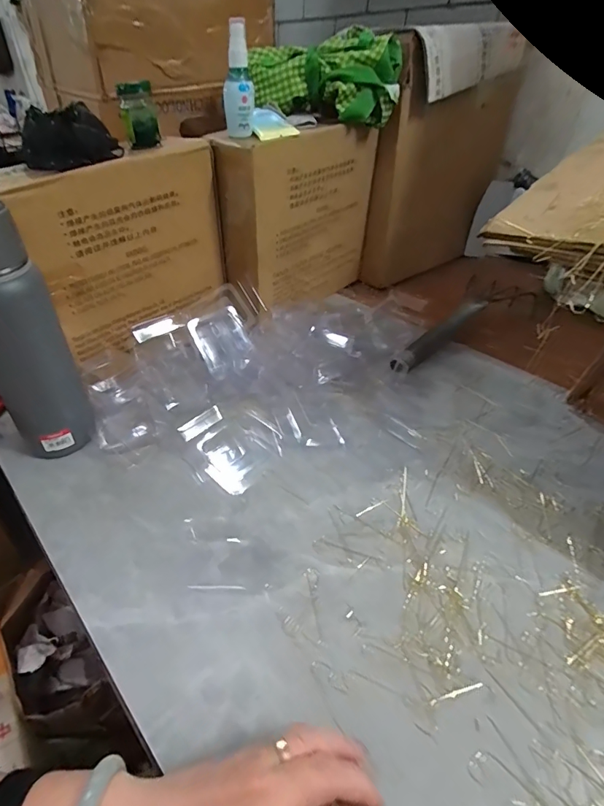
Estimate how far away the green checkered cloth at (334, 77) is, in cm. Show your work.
Endpoints: (248, 60), (400, 75)
Actual size ≈ 22.2 cm
Apparent size = √((400 − 248)² + (75 − 60)²) = 153 px
Focal length ≈ 430 px
Depth = focal length × actual size ÷ apparent size = 430 × 22.2 ÷ 153 = 62.4 cm
